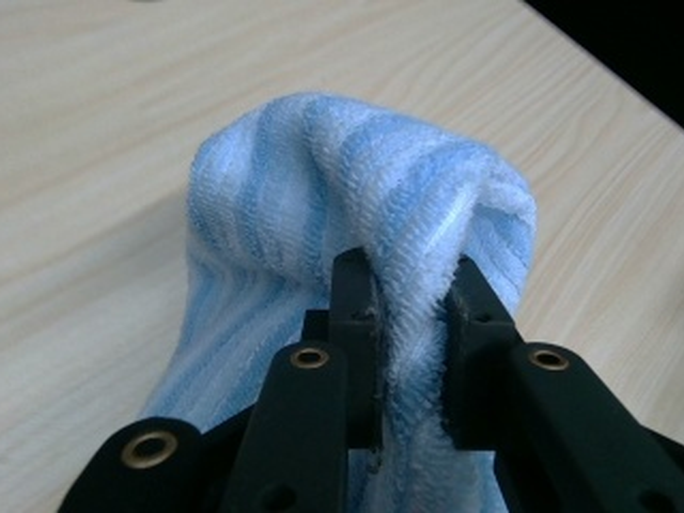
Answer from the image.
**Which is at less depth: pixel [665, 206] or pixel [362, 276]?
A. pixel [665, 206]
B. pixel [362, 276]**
B

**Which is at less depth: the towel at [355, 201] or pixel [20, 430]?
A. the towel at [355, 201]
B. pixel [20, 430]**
A

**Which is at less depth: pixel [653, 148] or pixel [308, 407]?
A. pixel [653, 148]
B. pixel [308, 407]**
B

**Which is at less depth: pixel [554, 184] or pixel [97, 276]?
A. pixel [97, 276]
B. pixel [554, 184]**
A

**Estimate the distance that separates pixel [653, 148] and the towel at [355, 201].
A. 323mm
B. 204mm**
A

